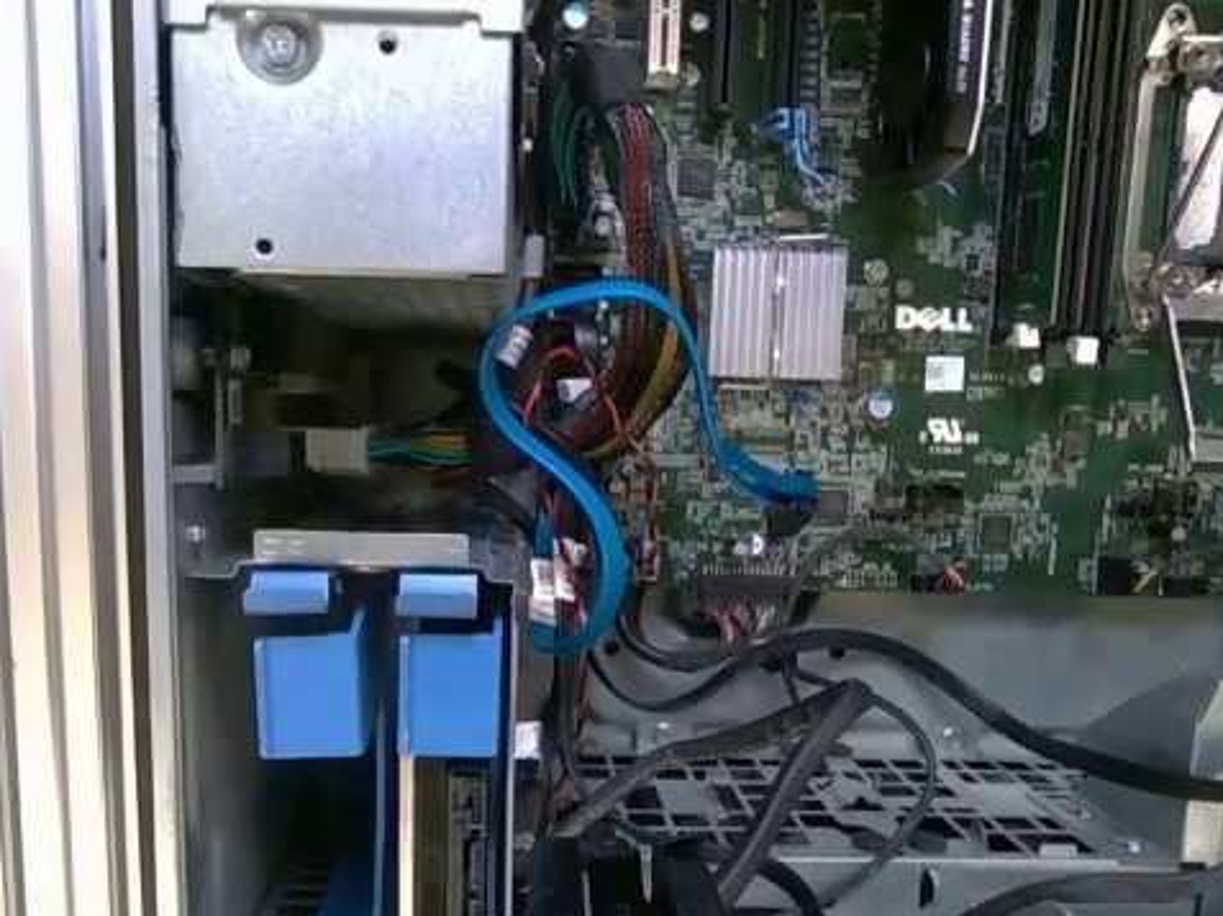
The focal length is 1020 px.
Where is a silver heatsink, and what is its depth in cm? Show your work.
Pixel: (775, 309)
Edge pixels: (778, 239), (778, 378)
Size in pixels = 378 − 239 = 139 px
Physical size ≈ 4.5 cm
Distance = focal length × physical size / size in pixels = 1020 × 4.5 / 139 = 33.0 cm
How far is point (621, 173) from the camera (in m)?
0.263
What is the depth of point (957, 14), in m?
0.259
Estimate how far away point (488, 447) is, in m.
0.284
